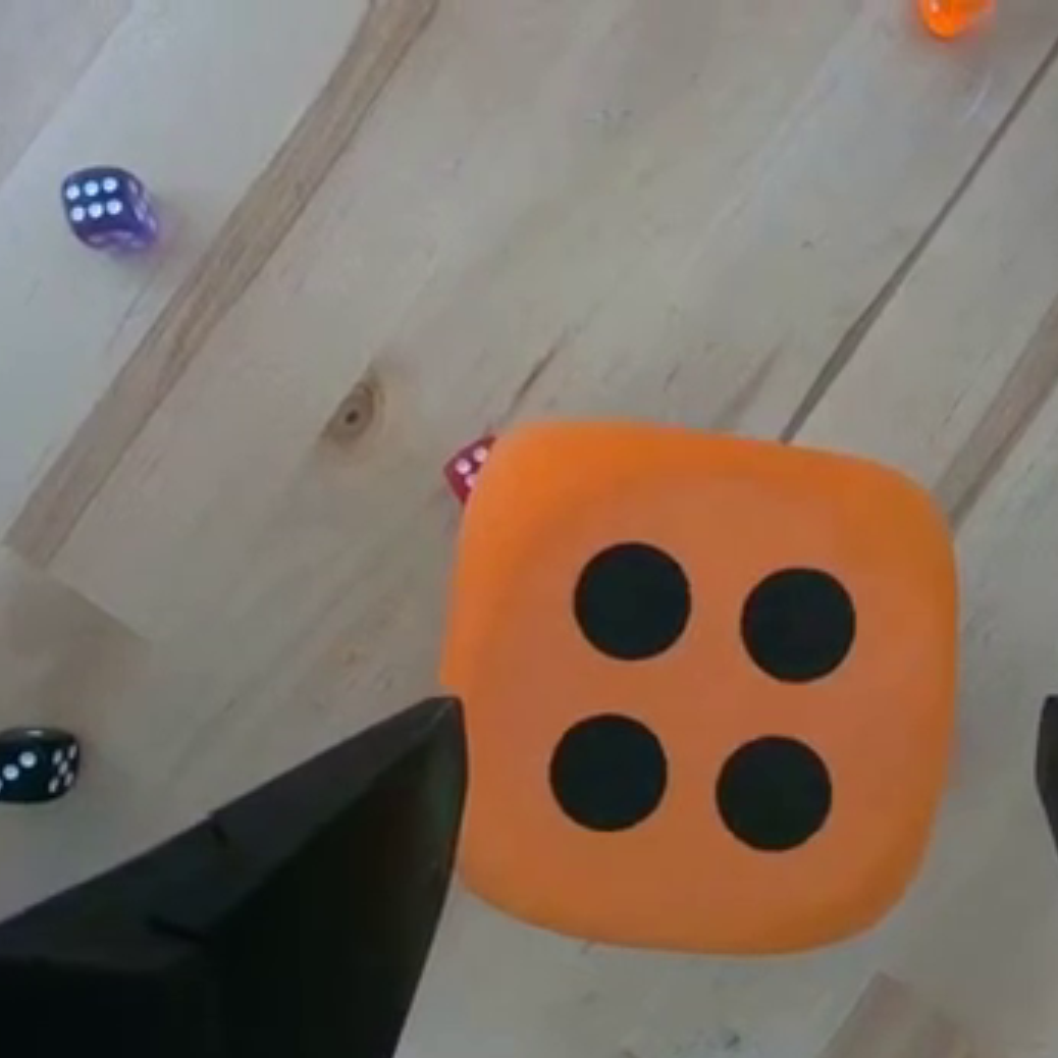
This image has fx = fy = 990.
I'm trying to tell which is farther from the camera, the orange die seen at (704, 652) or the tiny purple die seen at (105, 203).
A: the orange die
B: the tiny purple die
B
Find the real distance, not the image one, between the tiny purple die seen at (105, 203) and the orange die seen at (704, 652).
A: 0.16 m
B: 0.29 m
A
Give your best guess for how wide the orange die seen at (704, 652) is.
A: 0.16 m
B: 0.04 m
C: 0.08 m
C
